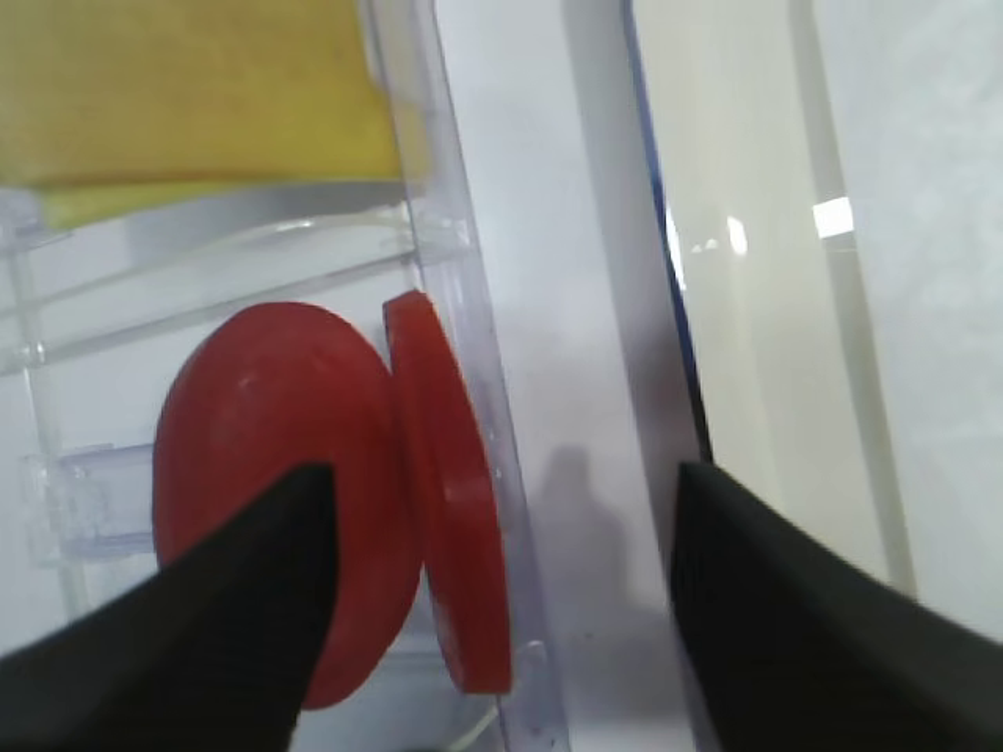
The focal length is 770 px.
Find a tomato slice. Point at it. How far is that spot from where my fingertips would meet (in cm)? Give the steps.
Where the fingertips would meet: at (509, 517), depth ≈ 12.1 cm
Tomato slice: at (447, 462), depth ≈ 12.6 cm
Forward = object depth - fingertip depth = 12.6 - 12.1 = 0.5 cm
Right of the fingertips ≈ -1.0 cm
Down from the fingertips ≈ -0.8 cm
Distance = √(forward² + right² + down²) = √(0.5² + (-1.0)² + (-0.8)²) = 1.4 cm
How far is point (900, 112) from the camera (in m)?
0.157
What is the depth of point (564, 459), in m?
0.196
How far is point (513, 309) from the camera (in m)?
0.199
